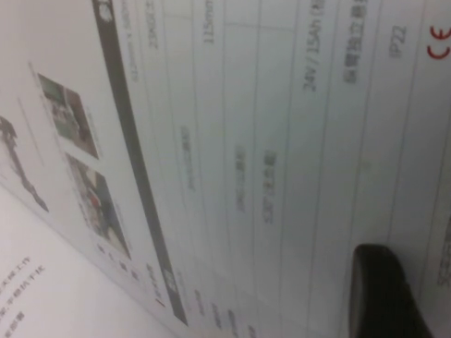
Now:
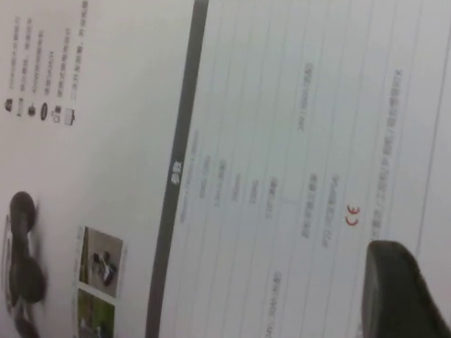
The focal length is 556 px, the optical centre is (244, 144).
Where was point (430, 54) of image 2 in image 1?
out of view
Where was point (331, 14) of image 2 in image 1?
out of view
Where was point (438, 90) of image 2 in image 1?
out of view
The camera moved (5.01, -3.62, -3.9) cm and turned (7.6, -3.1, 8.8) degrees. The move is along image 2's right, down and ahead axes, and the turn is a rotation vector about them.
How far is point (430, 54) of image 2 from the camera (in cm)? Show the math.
Match in image 1: out of view, so can't triangulate
Depth ≈ 18.3 cm
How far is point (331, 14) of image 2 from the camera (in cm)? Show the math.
Match in image 1: out of view, so can't triangulate
Depth ≈ 20.7 cm
